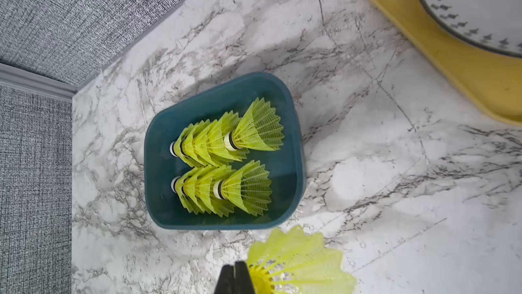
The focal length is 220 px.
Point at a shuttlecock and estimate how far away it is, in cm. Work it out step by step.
Location: (246, 189)
Opposite edges: (236, 205), (258, 161)
Size in the image = sqrt((258 - 236)**2 + (205 - 161)**2) = 49 px
Physical size ~ 6.0 cm
Distance from the camera = focal length * physical size / size in the image = 220 * 6.0 / 49 = 26.9 cm
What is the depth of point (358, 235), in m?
0.239
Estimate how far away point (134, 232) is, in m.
0.454
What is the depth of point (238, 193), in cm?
26.9
